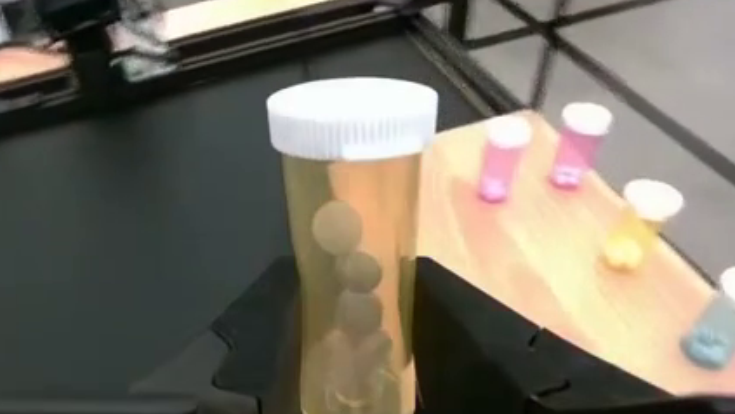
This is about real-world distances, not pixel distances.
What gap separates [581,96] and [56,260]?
192.1 cm

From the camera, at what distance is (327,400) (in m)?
0.102

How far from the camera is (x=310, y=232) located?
0.301 ft

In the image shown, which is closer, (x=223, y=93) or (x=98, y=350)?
(x=98, y=350)

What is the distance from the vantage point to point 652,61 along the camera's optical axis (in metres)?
2.172

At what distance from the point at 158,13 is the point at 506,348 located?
0.726m

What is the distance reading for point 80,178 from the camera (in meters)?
0.503

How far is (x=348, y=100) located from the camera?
0.295ft

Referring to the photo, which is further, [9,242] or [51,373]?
[9,242]

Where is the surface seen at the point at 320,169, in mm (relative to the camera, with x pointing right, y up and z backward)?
(-7, 6, -85)

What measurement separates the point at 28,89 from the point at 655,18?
8.051 feet

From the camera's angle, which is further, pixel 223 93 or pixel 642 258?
pixel 223 93

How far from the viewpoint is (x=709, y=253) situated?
5.143 feet

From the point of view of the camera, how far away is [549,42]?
7.371ft

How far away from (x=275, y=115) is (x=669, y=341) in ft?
1.123

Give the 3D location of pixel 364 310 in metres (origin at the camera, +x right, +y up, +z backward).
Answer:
(-0.001, -0.017, -0.095)

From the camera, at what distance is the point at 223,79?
0.610 metres

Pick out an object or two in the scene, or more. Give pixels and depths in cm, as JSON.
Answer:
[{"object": "yellow bottle", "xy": [351, 284], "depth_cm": 9.3}]
